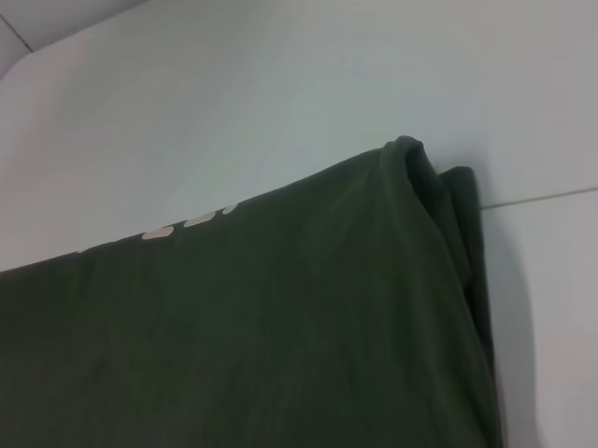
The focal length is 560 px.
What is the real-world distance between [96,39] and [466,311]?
0.851m

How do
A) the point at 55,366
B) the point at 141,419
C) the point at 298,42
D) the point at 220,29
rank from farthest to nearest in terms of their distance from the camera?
1. the point at 220,29
2. the point at 298,42
3. the point at 55,366
4. the point at 141,419

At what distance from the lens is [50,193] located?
2.043ft

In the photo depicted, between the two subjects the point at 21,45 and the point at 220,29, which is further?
the point at 21,45

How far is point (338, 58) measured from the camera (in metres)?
0.533

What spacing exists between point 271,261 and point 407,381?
0.457 ft

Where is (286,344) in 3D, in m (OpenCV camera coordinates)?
(-0.011, 0.070, 0.331)

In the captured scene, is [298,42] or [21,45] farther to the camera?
[21,45]

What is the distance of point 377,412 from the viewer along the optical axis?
274 mm

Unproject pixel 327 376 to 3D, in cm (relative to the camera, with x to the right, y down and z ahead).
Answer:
(1.2, 8.1, 30.2)

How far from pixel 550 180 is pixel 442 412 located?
0.152 meters

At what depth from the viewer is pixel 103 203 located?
55.1 centimetres

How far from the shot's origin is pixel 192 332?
37.3 centimetres

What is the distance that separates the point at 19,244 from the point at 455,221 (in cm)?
45.0

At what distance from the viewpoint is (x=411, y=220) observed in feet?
1.041

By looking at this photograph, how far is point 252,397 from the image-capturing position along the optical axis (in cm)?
31.7

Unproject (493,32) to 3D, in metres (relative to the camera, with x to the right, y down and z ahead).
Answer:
(0.149, -0.152, 0.450)

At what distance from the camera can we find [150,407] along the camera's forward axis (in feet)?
1.138

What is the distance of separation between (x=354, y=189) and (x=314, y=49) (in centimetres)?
24.8

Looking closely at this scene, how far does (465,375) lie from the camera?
0.260m

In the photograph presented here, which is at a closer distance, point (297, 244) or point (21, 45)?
point (297, 244)

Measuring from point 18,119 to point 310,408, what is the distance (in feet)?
2.426

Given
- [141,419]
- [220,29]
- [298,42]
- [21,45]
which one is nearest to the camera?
[141,419]
